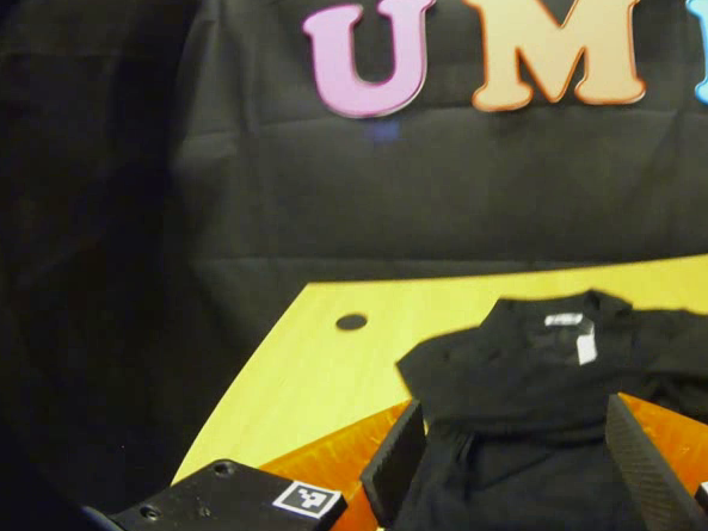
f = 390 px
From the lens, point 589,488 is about 218 millimeters away.
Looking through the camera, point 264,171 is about 862 millimeters away.
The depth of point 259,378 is 497 millimeters.
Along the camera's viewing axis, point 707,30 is 321 millimeters out.
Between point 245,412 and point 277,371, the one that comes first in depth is point 245,412.
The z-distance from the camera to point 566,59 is 499 millimeters.
